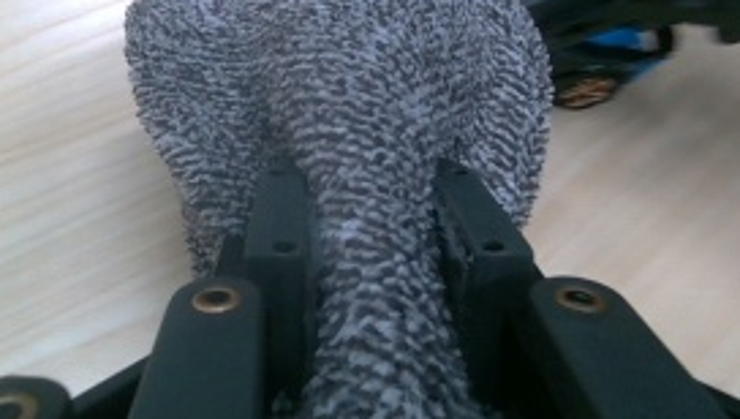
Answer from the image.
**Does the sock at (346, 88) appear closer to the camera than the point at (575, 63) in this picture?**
yes

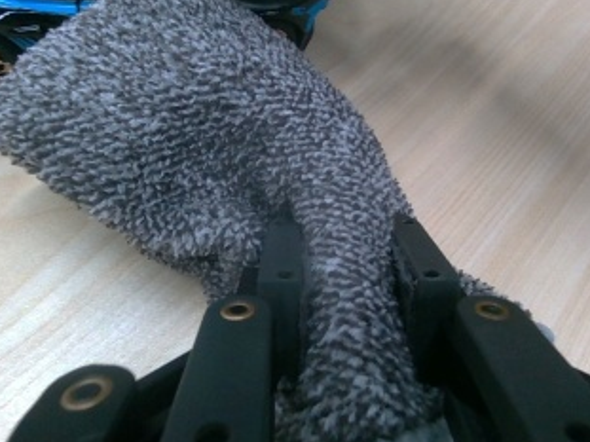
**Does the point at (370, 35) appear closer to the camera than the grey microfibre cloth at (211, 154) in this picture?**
no

